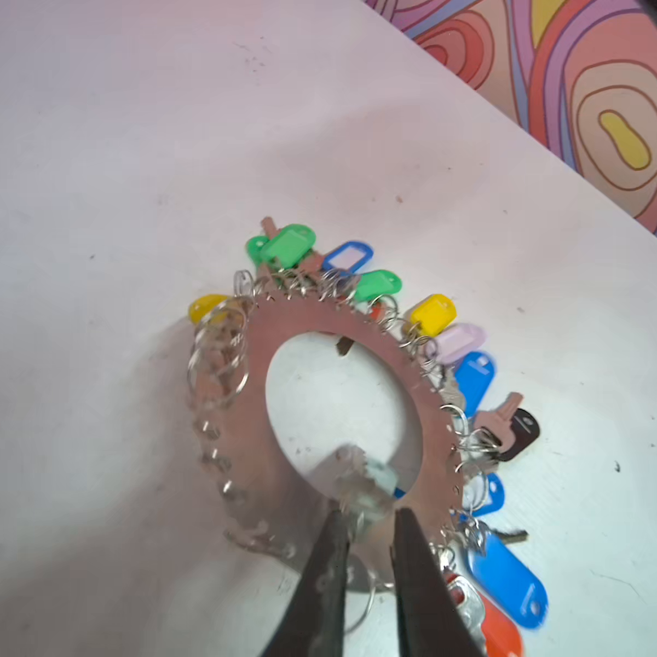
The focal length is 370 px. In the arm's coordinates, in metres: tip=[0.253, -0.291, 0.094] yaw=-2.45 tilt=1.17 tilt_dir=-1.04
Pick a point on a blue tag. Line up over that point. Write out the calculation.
Blue tag: pixel (500, 573)
Where the gripper would land: (300, 571)
Error right in the image ≈ 0.101 m
Error up in the image ≈ 0.003 m
Image right, in the arm's axes = (cos(yaw), sin(yaw)) = (cos(-2.45), sin(-2.45)) = (-0.770, -0.638)
Image up, in the arm's axes = (-sin(yaw), cos(yaw)) = (0.638, -0.770)
Move = error right * image right + error up * image up = 0.101 * (-0.770, -0.638) + 0.003 * (0.638, -0.770) = (-0.076, -0.067) m
Goal = tip + move = (0.253, -0.291) + (-0.076, -0.067) = (0.177, -0.358) m
Length of the move = sqrt((-0.076)^2 + (-0.067)^2) = 0.101 m
Lined up before the move (within 0.02 m)? 0.101 >= 0.02, so no
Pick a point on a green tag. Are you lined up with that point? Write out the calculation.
Green tag: pixel (292, 242)
Where the gripper would land: (300, 571)
Error right in the image ≈ -0.028 m
Error up in the image ≈ 0.172 m
Image right, in the arm's axes = (cos(yaw), sin(yaw)) = (cos(-2.45), sin(-2.45)) = (-0.770, -0.638)
Image up, in the arm's axes = (-sin(yaw), cos(yaw)) = (0.638, -0.770)
Move = error right * image right + error up * image up = -0.028 * (-0.770, -0.638) + 0.172 * (0.638, -0.770) = (0.131, -0.115) m
Goal = tip + move = (0.253, -0.291) + (0.131, -0.115) = (0.384, -0.406) m
Length of the move = sqrt(0.131^2 + (-0.115)^2) = 0.174 m
Lined up (within 0.02 m)? 0.174 >= 0.02, so no
